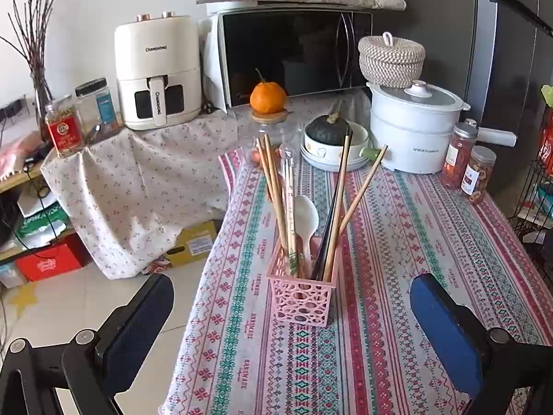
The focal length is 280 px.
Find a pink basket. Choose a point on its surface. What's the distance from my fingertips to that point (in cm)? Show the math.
Where the fingertips would meet: pixel (293, 268), depth: about 13.1 cm
Pink basket: pixel (300, 300), depth: about 32.2 cm
Forward = object depth - fingertip depth = 32.2 - 13.1 = 19.1 cm
Right of the fingertips: about 0.9 cm
Down from the fingertips: about 9.2 cm
Total distance = sqrt(forward^2 + right^2 + down^2) = sqrt(19.1^2 + 0.9^2 + 9.2^2) = 21.2 cm
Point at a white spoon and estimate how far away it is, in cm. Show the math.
Location: (306, 213)
Edge pixels: (304, 195), (311, 264)
Size in the image = sqrt((311 - 304)^2 + (264 - 195)^2) = 69 px
True size: about 8.7 cm
Distance from the camera = focal length * true size / size in the image = 280 * 8.7 / 69 = 35.3 cm
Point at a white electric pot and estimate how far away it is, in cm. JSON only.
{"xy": [413, 121], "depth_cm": 55.6}
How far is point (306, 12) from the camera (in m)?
0.633
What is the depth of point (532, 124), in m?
0.994
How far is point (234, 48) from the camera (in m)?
0.608
